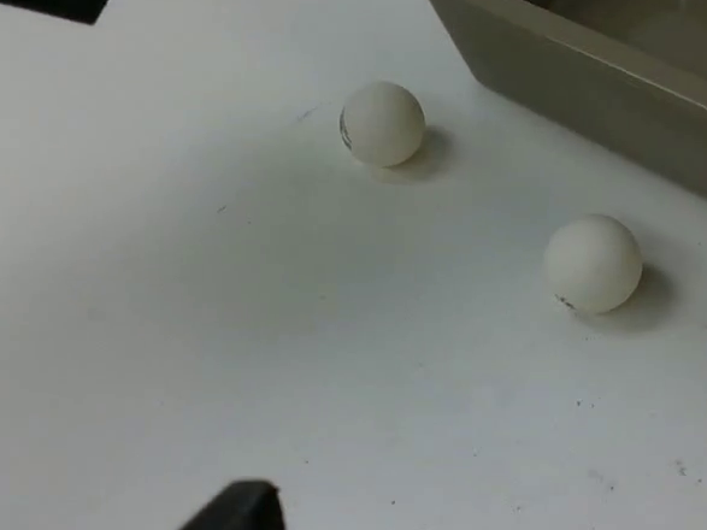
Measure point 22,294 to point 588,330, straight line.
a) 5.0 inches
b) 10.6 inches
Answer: b
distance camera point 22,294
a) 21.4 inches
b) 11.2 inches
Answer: a
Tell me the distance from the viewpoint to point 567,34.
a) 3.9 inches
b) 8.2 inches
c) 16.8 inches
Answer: c
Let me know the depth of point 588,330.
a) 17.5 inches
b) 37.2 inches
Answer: a
